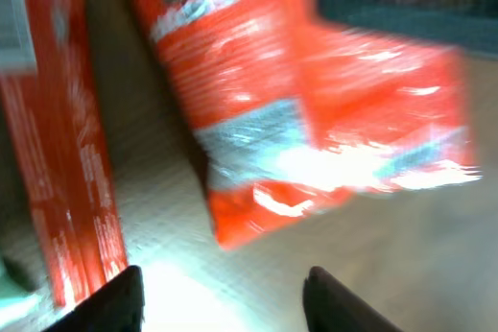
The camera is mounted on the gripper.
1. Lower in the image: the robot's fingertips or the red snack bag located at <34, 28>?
the robot's fingertips
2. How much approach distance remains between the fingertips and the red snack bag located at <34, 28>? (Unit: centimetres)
2.8
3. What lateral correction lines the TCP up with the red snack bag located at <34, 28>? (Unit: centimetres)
5.3 to the left
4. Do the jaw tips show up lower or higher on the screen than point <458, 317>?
higher
